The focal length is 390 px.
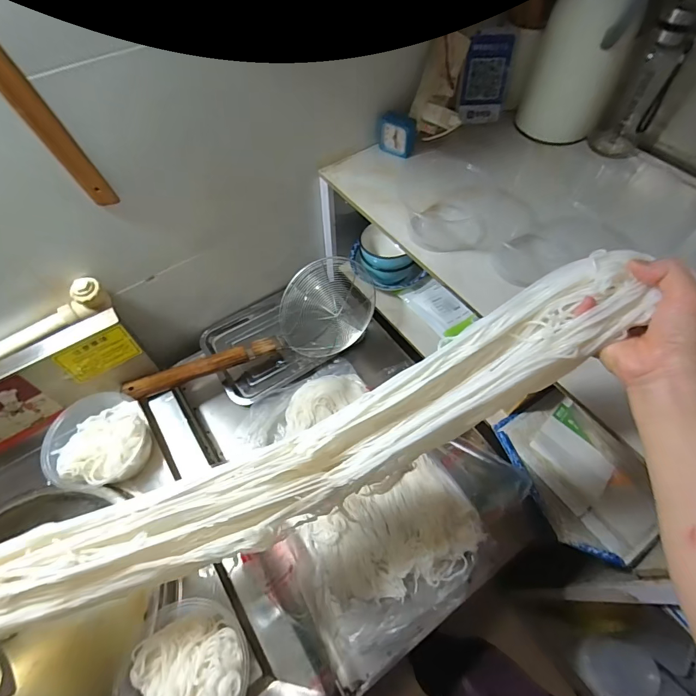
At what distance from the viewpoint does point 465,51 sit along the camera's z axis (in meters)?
0.650

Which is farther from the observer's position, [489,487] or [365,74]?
[365,74]

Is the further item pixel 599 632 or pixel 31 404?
pixel 599 632

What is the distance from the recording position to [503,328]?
359 millimetres

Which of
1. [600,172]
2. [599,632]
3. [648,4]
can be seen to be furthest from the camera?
[599,632]

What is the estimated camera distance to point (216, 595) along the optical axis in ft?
1.742

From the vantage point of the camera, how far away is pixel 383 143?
717 mm

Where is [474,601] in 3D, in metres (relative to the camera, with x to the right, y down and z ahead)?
(0.385, 0.774, 1.195)

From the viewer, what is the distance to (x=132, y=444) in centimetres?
56.1

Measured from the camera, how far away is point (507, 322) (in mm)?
357

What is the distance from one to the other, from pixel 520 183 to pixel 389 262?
30.5 centimetres

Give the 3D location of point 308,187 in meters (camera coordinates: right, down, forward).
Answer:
(-0.085, -0.346, 0.846)

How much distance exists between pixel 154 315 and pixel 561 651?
3.998ft

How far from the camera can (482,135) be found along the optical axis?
0.763 meters

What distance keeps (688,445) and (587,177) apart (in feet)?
2.192

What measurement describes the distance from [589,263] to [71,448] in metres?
0.683

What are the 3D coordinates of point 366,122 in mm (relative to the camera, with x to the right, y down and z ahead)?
(36, -428, 744)

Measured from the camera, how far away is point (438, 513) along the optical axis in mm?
619

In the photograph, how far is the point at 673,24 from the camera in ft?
1.816

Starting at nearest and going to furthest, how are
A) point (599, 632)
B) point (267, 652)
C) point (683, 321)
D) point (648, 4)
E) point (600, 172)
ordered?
point (683, 321) → point (267, 652) → point (648, 4) → point (600, 172) → point (599, 632)

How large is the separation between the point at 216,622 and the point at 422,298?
62.6 centimetres

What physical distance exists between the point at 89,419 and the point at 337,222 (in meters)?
0.575

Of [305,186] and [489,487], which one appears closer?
[489,487]
